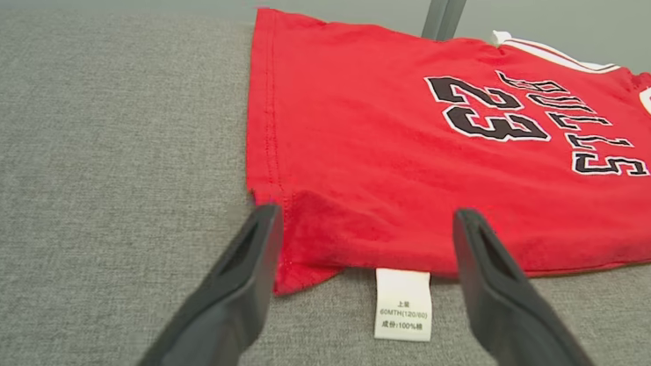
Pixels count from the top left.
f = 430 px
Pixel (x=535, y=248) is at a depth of 21.0 centimetres.
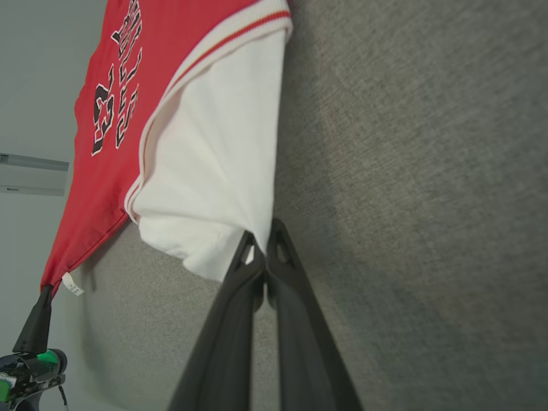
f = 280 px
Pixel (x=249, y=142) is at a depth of 10.6 centimetres.
